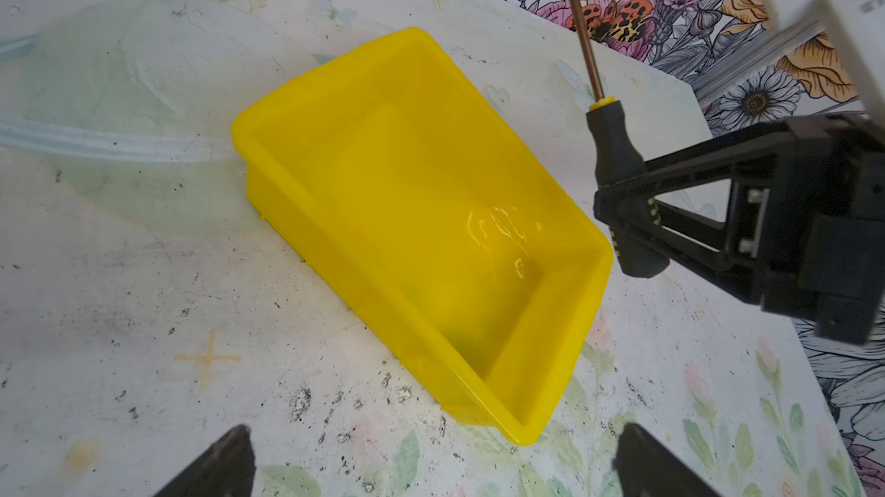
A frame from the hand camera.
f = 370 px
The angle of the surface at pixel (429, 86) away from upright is 3°.
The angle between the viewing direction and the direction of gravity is 35°.
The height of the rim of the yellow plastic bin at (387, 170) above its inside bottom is 7.2 cm.
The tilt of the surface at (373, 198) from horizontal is 1°.
